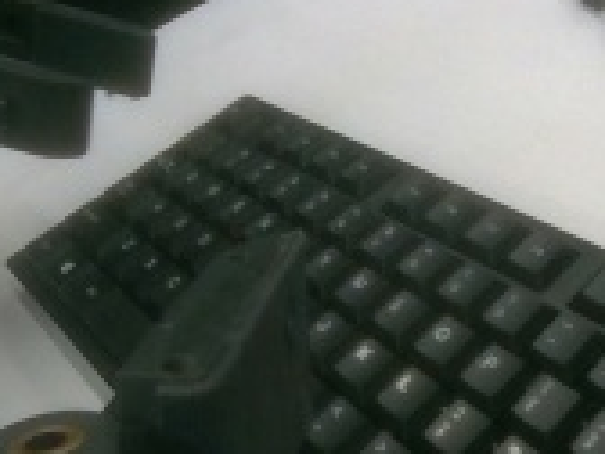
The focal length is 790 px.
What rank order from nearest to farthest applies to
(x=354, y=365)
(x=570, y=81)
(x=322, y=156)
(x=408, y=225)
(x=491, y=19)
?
(x=354, y=365)
(x=408, y=225)
(x=322, y=156)
(x=570, y=81)
(x=491, y=19)

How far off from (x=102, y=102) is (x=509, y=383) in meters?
0.34

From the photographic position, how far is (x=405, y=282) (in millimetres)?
244

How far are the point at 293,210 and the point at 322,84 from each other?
13.3cm

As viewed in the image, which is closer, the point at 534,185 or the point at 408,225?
the point at 408,225

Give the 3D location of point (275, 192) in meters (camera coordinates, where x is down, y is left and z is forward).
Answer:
(-0.013, 0.009, 0.303)

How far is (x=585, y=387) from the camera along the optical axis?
190 mm

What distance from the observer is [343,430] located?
8.19 inches

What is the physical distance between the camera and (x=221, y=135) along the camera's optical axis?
357 millimetres

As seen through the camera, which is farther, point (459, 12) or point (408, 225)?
point (459, 12)

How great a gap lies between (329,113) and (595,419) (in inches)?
9.17

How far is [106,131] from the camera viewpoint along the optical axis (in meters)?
0.44

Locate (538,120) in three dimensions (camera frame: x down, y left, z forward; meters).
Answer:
(-0.045, -0.099, 0.319)

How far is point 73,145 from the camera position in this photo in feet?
0.78

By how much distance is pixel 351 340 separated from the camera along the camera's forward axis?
0.23 metres

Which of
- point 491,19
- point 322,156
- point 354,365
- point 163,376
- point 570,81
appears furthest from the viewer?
point 491,19

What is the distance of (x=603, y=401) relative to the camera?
0.18m

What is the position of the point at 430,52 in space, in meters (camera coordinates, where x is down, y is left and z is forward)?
(-0.089, -0.066, 0.396)

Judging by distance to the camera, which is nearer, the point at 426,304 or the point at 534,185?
the point at 426,304

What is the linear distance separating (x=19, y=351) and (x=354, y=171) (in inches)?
5.69

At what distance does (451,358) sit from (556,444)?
40 mm

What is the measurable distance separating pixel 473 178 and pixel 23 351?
18.4 cm

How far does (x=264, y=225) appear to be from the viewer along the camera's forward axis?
291 mm
